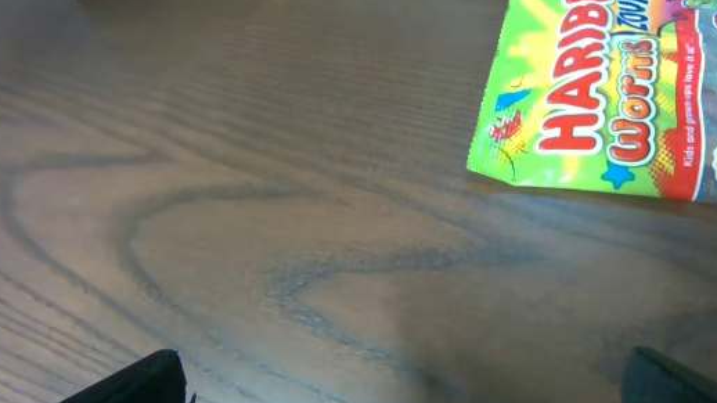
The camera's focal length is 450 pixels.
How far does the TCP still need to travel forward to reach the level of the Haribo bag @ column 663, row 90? Around 12.0 centimetres forward.
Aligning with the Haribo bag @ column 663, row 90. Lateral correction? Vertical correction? Needs 11.1 centimetres to the right and 4.3 centimetres up to point at the Haribo bag @ column 663, row 90.
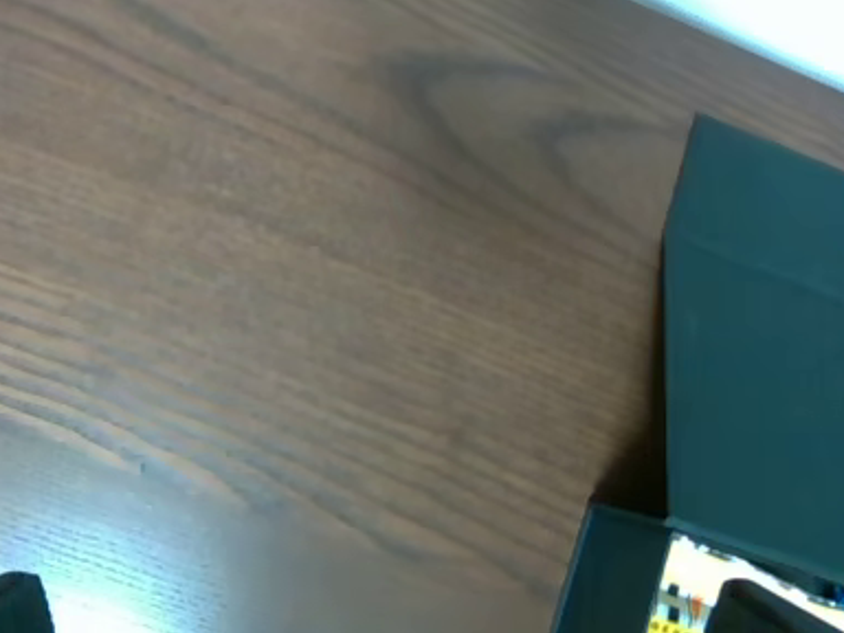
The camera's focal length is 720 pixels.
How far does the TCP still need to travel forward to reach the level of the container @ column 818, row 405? Around 26.8 centimetres forward.
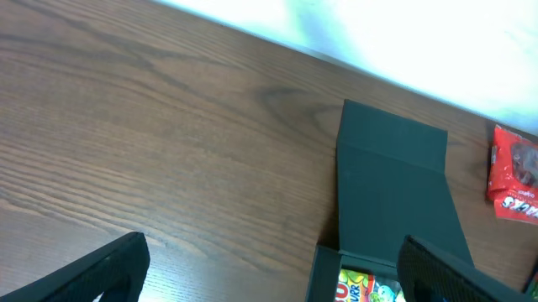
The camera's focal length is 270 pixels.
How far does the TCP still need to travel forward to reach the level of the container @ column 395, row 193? Around 27.1 centimetres forward.
